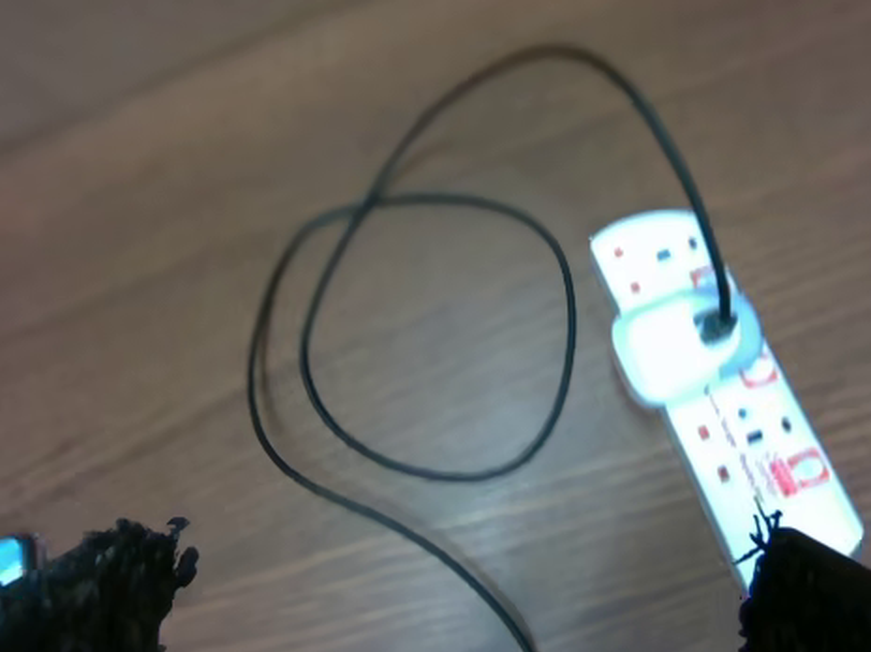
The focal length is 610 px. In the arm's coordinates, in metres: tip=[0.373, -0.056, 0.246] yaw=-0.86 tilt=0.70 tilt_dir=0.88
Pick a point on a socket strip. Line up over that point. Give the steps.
Socket strip: pixel (744, 437)
Going straight down, the gripper lands at: (532, 513)
Gap right in the image ≈ 0.110 m
Gap up in the image ≈ 0.039 m
Image right, in the arm's axes = (cos(yaw), sin(yaw)) = (cos(-0.86), sin(-0.86)) = (0.652, -0.758)
Image up, in the arm's axes = (-sin(yaw), cos(yaw)) = (0.758, 0.652)
Move = gap right × image right + gap up × image up = 0.110 × (0.652, -0.758) + 0.039 × (0.758, 0.652) = (0.101, -0.058) m
Goal = tip + move = (0.373, -0.056) + (0.101, -0.058) = (0.474, -0.114) m
Length of the move = √(0.101² + (-0.058)²) = 0.116 m
Lined up to begin with (within 0.02 m)? 0.116 ≥ 0.02, so no
